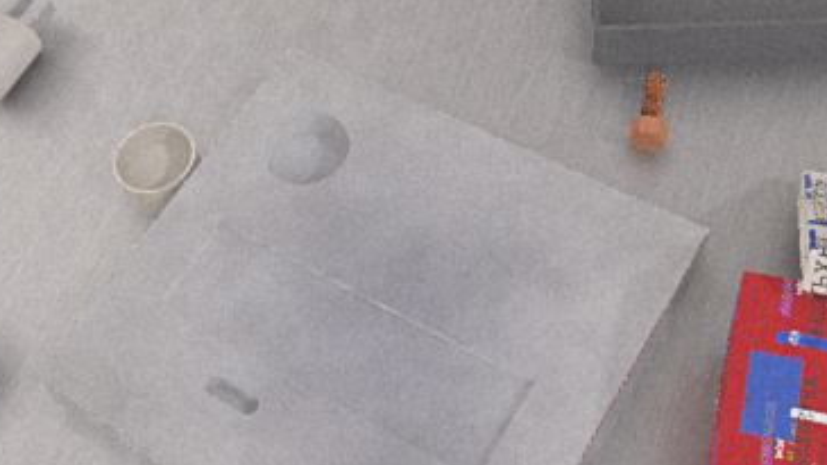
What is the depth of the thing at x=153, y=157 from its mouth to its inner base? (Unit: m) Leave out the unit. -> 0.012
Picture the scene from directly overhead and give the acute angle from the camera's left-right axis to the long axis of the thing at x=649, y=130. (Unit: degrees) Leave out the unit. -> 78
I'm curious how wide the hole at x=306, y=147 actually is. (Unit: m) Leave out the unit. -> 0.032
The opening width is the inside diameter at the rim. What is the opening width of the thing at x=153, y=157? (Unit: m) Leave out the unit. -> 0.030
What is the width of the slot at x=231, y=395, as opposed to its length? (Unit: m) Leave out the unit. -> 0.007
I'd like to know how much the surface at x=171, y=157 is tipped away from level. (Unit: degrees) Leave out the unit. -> 0
